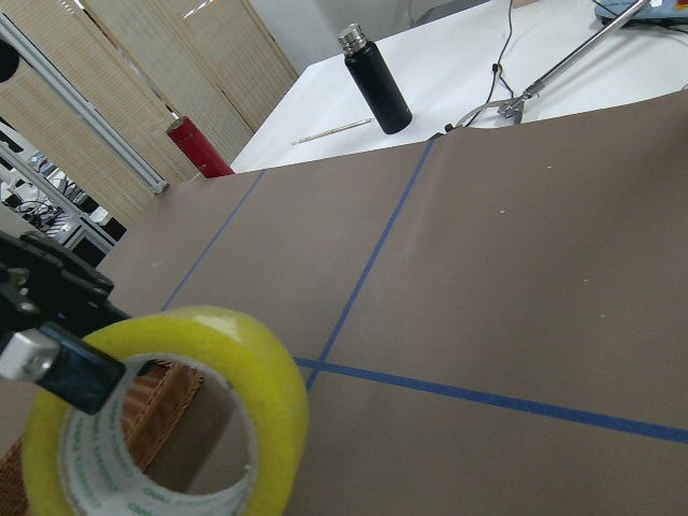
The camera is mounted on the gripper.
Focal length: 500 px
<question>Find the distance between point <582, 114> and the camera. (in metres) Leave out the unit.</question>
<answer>0.630</answer>
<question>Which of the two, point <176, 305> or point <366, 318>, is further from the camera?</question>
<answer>point <176, 305></answer>
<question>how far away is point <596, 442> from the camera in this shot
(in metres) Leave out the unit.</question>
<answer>0.374</answer>
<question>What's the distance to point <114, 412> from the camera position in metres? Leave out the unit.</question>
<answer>0.272</answer>
